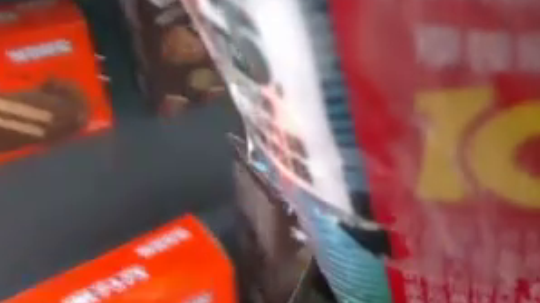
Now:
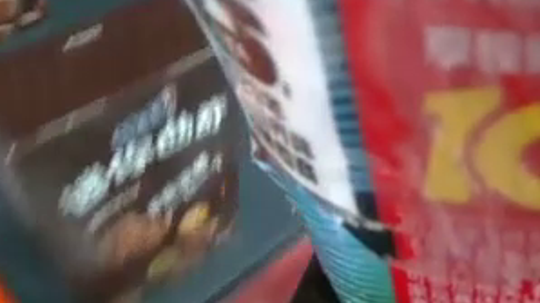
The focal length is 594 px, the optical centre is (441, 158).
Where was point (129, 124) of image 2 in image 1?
hidden
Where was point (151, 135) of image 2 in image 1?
hidden
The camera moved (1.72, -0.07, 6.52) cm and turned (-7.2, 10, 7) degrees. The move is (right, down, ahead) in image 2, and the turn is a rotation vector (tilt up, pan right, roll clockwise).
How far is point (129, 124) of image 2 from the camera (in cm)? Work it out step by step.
Same point in image 1: hidden, so can't triangulate
Estimated depth ≈ 22.2 cm
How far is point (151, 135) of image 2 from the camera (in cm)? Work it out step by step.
Same point in image 1: hidden, so can't triangulate
Estimated depth ≈ 23.3 cm
